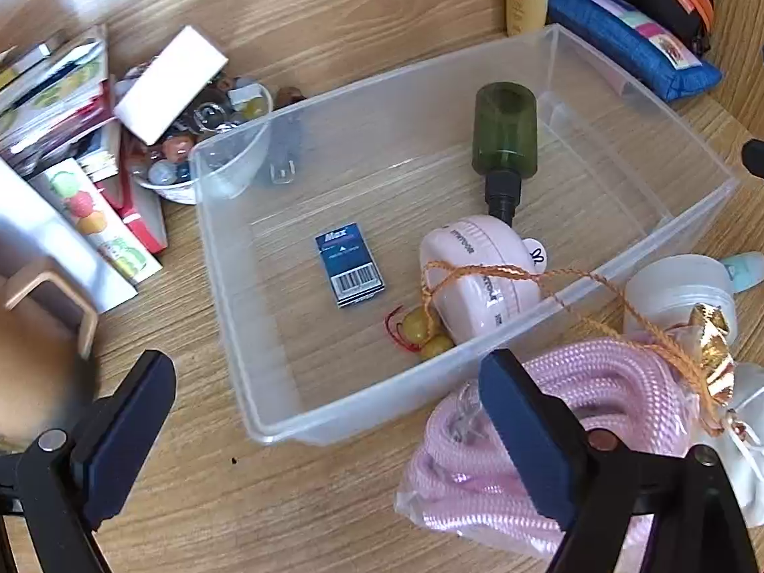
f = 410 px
1. If you had to point to where the green spray bottle at [504, 132] isn't, would you point left or right of centre?
left
2. Reading the picture downward from its upper edge, which comes last, the pink round timer or the green spray bottle at [504, 132]?
the pink round timer
3. Which of the pink round timer or the green spray bottle at [504, 132] survives longer if the picture is cropped downward from its top?
the pink round timer
